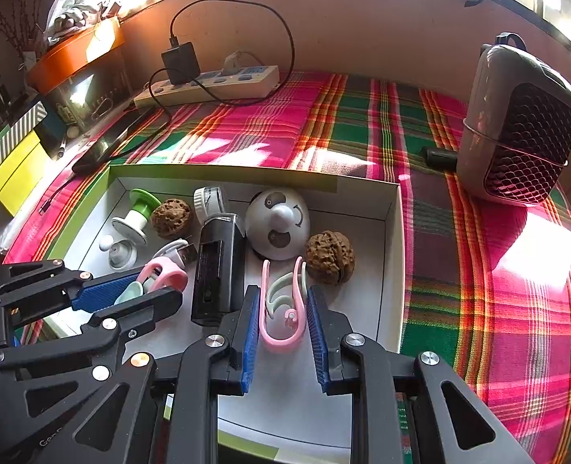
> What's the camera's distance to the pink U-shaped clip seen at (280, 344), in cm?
Looks like 10.3 cm.
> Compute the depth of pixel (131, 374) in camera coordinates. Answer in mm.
Approximately 57 mm.
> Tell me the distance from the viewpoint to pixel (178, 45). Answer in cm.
Close to 28.2 cm.
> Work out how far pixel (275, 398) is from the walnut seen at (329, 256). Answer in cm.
Roughly 8.0 cm in a straight line.
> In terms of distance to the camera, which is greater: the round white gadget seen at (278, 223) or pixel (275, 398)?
The farther one is the round white gadget seen at (278, 223).
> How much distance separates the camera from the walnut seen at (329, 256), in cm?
Approximately 12.6 cm.
